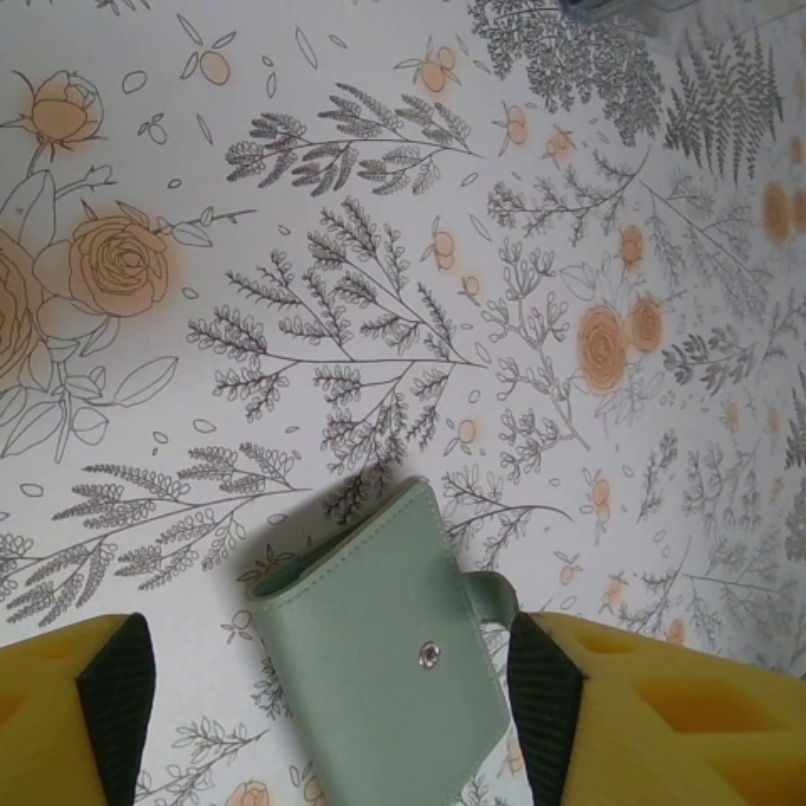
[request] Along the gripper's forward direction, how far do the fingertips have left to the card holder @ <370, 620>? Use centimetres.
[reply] Still 8.0 centimetres.
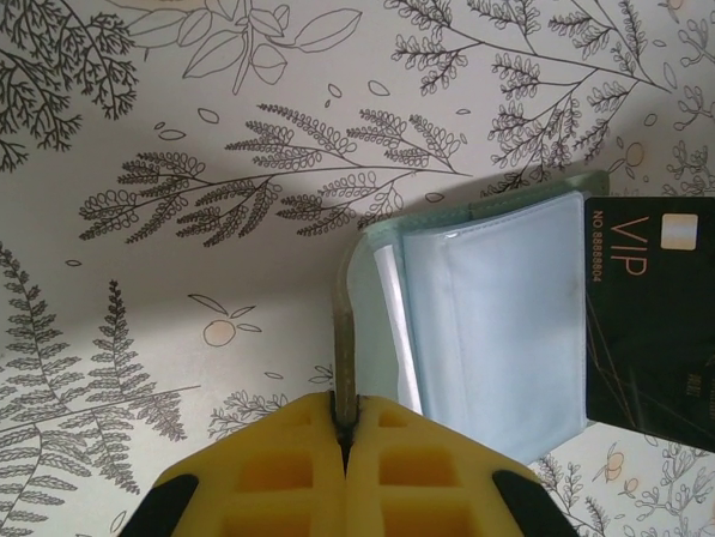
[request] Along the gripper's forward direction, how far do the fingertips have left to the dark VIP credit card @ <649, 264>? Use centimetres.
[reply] Still 6.0 centimetres.
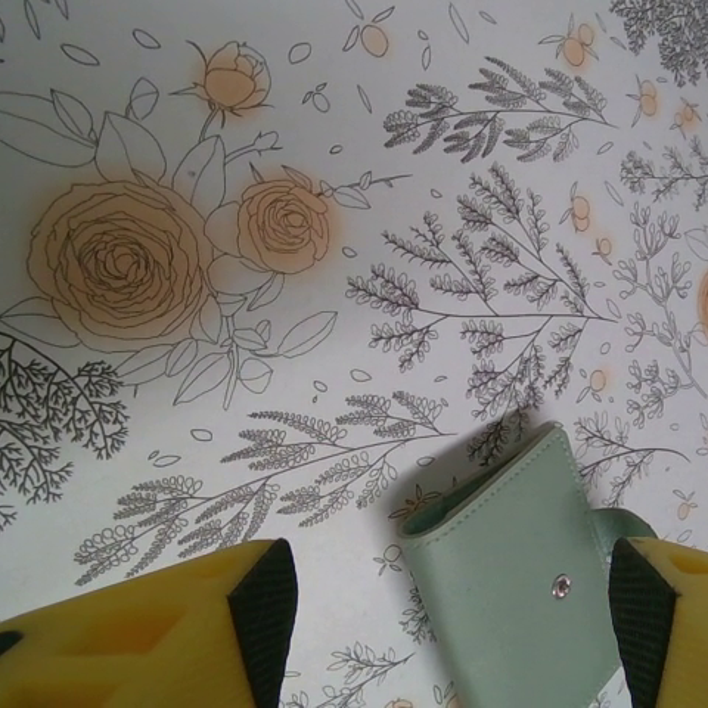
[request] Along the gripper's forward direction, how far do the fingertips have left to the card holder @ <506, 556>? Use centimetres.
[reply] Still 7.1 centimetres.
